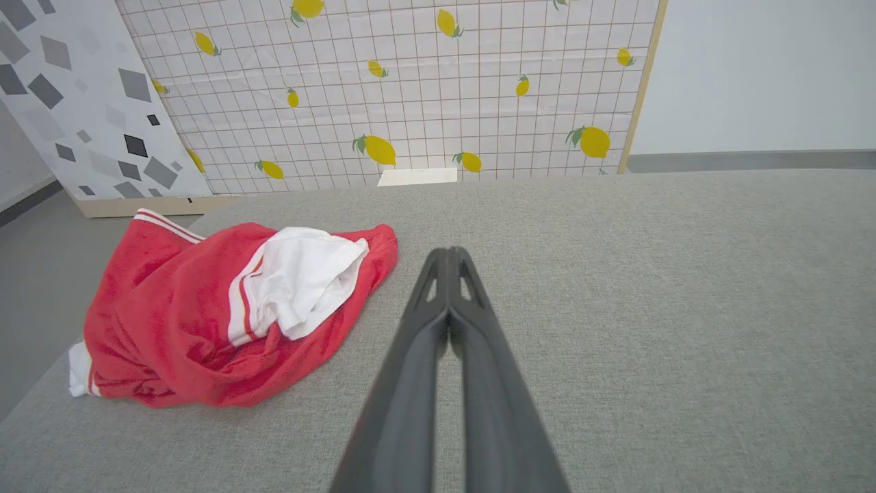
object width the garment - 19.5 cm
the garment camera depth - 20.9 cm
